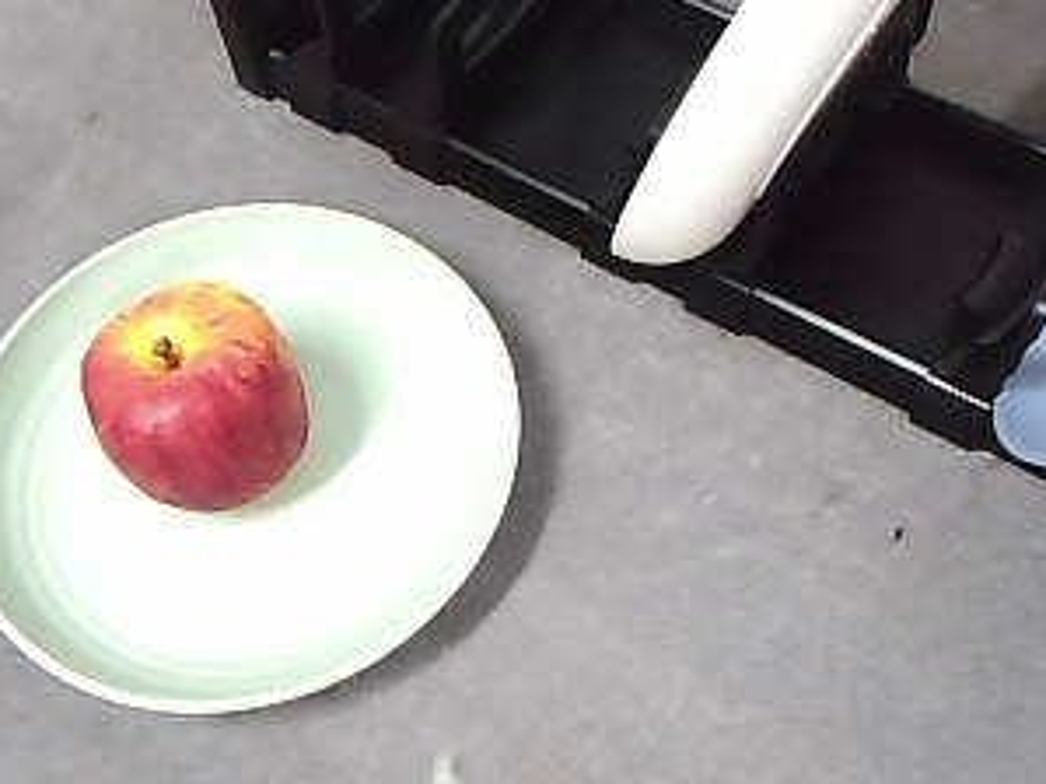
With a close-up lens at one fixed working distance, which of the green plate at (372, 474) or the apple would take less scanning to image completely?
the apple
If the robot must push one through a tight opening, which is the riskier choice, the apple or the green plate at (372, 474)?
the green plate
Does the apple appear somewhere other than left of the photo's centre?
no
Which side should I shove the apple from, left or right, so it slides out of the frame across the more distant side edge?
left
